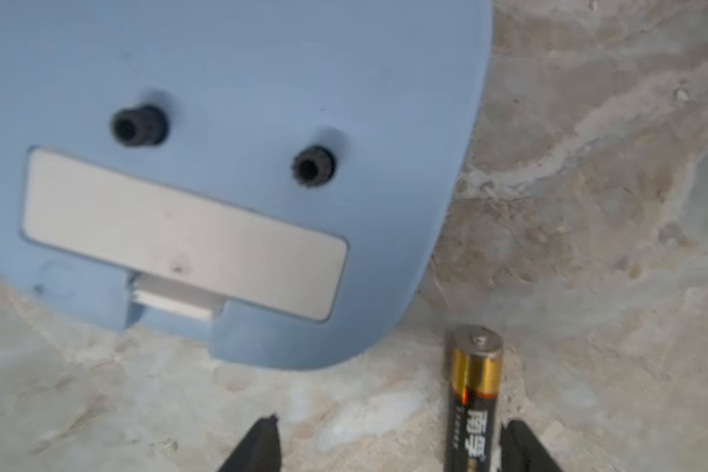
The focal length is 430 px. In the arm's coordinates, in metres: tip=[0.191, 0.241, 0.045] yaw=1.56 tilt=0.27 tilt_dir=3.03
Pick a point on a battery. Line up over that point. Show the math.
Battery: pixel (476, 358)
Spot straight below the gripper: (396, 355)
Error right in the picture ≈ 0.022 m
Error up in the picture ≈ 0.007 m
Picture right, in the arm's axes = (cos(yaw), sin(yaw)) = (cos(1.56), sin(1.56)) = (0.011, 1.000)
Picture up, in the arm's axes = (-sin(yaw), cos(yaw)) = (-1.000, 0.011)
Move = error right × picture right + error up × picture up = 0.022 × (0.011, 1.000) + 0.007 × (-1.000, 0.011) = (-0.007, 0.022) m
Target = tip + move = (0.191, 0.241) + (-0.007, 0.022) = (0.184, 0.263) m
Distance to move = √((-0.007)² + 0.022²) = 0.023 m
Lined up already (within 0.02 m)? 0.023 ≥ 0.02, so no
